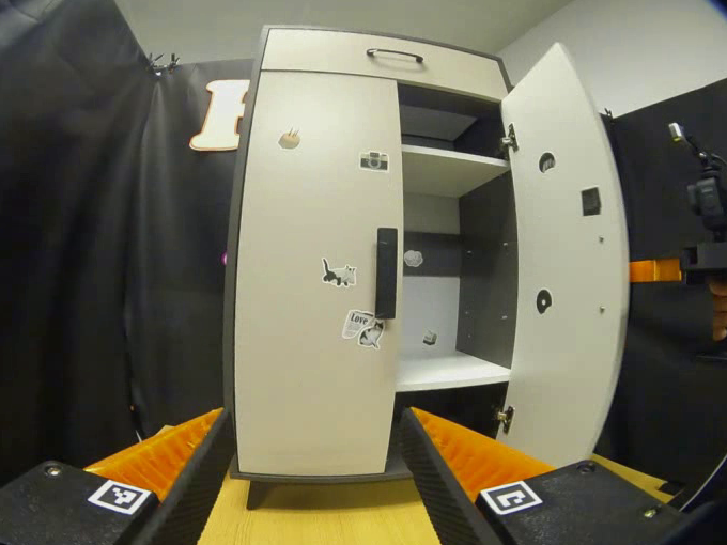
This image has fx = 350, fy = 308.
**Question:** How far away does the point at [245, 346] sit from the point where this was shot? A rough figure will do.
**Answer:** About 47 centimetres.

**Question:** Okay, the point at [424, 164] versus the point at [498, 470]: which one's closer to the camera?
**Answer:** The point at [498, 470].

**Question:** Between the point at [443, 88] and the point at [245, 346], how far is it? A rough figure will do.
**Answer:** About 63 centimetres.

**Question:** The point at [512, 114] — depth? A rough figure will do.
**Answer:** About 55 centimetres.

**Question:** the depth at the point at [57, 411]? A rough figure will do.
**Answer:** About 45 centimetres.

